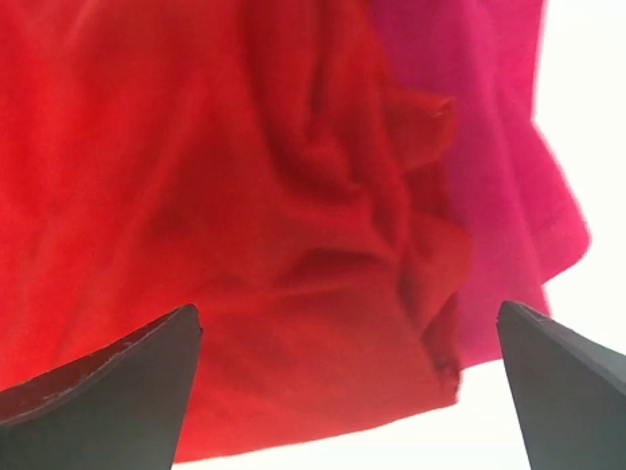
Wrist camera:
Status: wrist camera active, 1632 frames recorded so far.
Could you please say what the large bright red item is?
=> A piece of red cloth
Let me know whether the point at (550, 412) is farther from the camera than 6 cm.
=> yes
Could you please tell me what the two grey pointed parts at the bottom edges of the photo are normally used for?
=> Gripping and picking up objects
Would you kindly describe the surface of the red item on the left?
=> Plain, with soft creases and folds
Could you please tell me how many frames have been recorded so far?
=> So far, 1632 frames have been recorded.
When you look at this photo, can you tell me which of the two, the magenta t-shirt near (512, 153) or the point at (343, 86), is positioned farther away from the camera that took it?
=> magenta t-shirt near (512, 153)
